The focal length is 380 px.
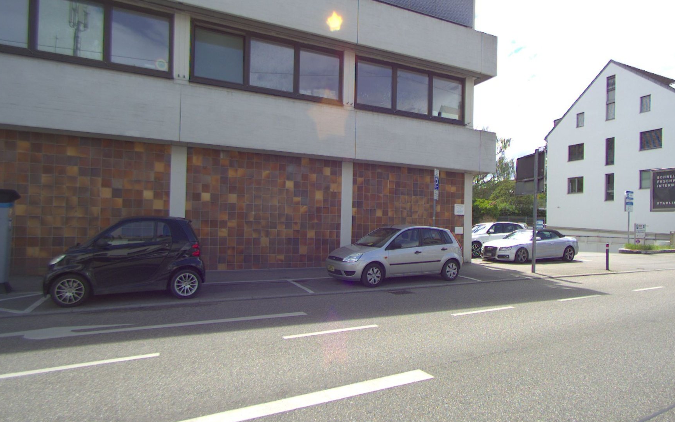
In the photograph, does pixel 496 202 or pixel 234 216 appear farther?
pixel 496 202

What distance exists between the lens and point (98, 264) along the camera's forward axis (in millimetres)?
6808

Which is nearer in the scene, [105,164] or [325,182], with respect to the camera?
[105,164]

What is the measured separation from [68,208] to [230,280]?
4.80m

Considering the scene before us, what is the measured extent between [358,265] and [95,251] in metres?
5.33

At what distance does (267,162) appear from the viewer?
39.2 ft

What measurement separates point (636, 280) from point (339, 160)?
917cm

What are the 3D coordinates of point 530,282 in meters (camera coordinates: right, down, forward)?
(4.97, 1.77, 9.73)

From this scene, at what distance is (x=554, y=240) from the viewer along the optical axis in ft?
53.0

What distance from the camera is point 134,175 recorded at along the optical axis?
10541mm

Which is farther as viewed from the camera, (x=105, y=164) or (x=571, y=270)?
(x=571, y=270)

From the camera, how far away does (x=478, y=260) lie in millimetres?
14692

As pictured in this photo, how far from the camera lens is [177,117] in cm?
1043

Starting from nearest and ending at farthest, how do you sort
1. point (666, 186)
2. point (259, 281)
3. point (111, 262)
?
1. point (111, 262)
2. point (259, 281)
3. point (666, 186)

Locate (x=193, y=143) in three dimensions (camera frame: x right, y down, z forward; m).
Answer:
(-4.13, -1.86, 11.15)

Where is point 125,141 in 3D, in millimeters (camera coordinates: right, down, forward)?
(-5727, -1790, 10500)

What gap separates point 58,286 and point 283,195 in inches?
257

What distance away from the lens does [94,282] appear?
694 centimetres

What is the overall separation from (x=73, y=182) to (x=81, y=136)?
1.17 metres

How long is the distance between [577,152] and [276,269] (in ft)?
126

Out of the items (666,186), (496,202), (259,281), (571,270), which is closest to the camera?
(259,281)

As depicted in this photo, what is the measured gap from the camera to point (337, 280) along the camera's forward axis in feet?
31.0

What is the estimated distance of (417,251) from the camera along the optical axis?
390 inches
